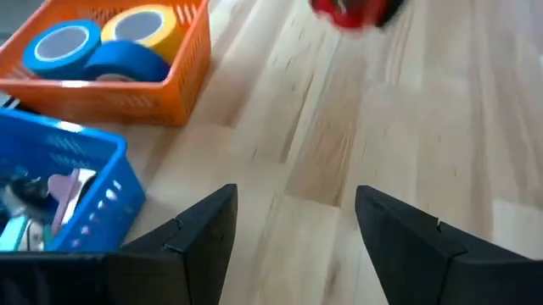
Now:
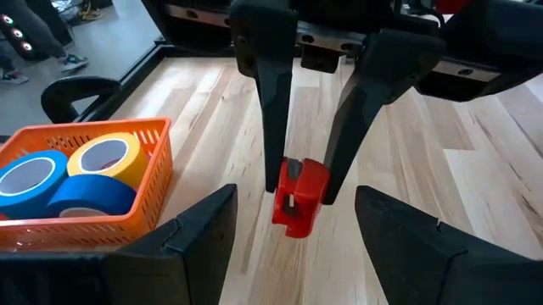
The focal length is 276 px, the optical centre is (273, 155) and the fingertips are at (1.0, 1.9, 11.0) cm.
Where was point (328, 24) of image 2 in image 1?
out of view
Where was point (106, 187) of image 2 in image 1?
[141, 56]
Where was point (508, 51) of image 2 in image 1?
out of view
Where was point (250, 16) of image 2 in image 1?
out of view
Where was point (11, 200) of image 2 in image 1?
[47, 64]
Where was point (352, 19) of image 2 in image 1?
out of view
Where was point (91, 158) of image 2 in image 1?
[125, 28]
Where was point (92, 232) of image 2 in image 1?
[129, 105]
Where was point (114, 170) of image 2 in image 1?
[150, 41]
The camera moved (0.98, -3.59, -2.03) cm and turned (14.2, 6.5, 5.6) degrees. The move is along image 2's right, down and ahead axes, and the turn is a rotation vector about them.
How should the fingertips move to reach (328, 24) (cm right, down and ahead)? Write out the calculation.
Same point in image 1: out of view, so can't triangulate
Depth by eye ≈ 13.8 cm
Right of the camera = (x - centre x) · depth / focal length = (328 - 273) · 13.8 / 276 = 2.8 cm
Down from the camera = (y - centre y) · depth / focal length = (24 - 155) · 13.8 / 276 = -6.6 cm
Offset = (right, down, depth) - fingertips = (2.8, -6.6, 13.8) - (1.0, 1.9, 11.0) = (1.8, -8.5, 2.8) cm
Would closing now pinch that exact spot? no
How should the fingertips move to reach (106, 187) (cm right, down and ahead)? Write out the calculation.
Same point in image 1: (141, 56)
Lens distortion: small
With the camera's turn undone = (141, 56) rotated by (-14.2, -6.5, -5.6) degrees = (102, 139)
Parallax in y = 139 - 187 = -48 px
Pixels from centre = 139 - 155 = -16 px
Depth = (focal length · move down - pixels from centre · move ahead) / parallax = (276 · (-3.59) - (-16) · (-2.03)) / (-48) = (-990.84 - 32.48) / (-48) = -1023.32 / (-48) = 21.3 cm
Right of the camera ≈ -13.1 cm
Down from the camera ≈ 2.5 cm
Offset = (right, down, depth) - fingertips = (-13.1, 2.5, 21.3) - (1.0, 1.9, 11.0) = (-14.1, 0.6, 10.3) cm
Would closing now pinch that exact spot? no
